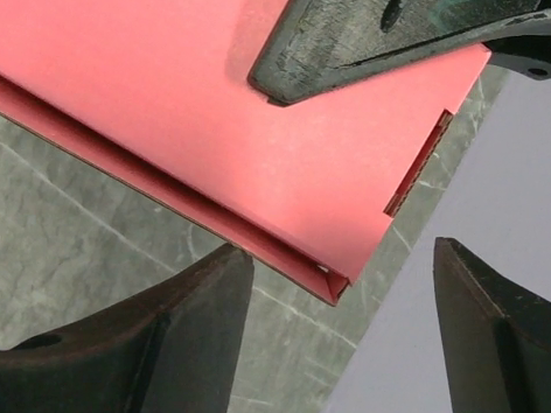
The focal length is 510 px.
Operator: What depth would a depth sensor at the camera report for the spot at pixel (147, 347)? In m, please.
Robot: 0.082
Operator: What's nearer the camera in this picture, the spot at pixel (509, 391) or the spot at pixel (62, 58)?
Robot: spot at pixel (509, 391)
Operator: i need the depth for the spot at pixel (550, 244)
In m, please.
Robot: 0.537
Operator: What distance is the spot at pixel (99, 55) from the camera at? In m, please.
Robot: 0.128
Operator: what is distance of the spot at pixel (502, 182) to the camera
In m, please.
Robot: 0.596
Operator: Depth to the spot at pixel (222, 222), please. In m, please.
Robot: 0.149
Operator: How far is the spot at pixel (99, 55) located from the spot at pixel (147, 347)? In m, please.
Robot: 0.077
